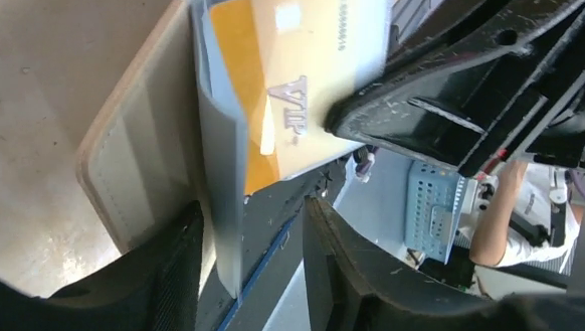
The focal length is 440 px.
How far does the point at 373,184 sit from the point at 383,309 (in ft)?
1.68

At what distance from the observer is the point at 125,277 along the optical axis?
0.259 feet

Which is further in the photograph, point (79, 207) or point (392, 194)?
point (392, 194)

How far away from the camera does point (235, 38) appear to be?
0.13m

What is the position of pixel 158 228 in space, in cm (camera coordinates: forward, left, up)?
(12.0, 3.8, -1.8)

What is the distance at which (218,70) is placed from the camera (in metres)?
0.12

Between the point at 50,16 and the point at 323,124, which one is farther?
the point at 323,124

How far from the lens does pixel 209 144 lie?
124 millimetres

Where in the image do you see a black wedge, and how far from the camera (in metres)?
(478,41), 0.184 metres

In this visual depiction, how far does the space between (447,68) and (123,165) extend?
13.5 cm

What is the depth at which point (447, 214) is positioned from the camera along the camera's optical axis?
2.585ft

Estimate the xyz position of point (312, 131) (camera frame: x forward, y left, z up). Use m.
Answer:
(0.177, -0.007, 0.014)

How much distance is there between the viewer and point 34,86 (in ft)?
0.44

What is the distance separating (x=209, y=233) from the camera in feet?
0.47

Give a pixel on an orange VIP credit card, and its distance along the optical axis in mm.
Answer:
[282,81], 153 mm

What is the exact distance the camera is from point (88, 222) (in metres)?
0.17

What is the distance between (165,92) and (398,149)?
0.12 meters

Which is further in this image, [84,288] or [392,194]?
[392,194]
